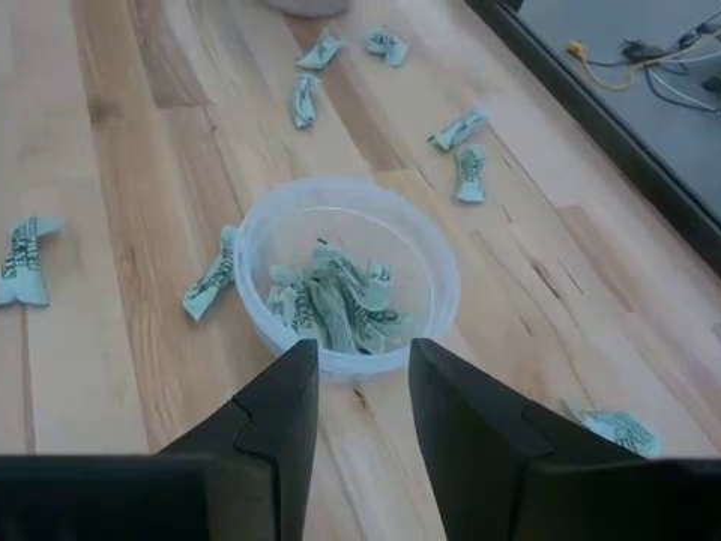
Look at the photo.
The depth of the cup at column 350, row 283 is 0.26m.
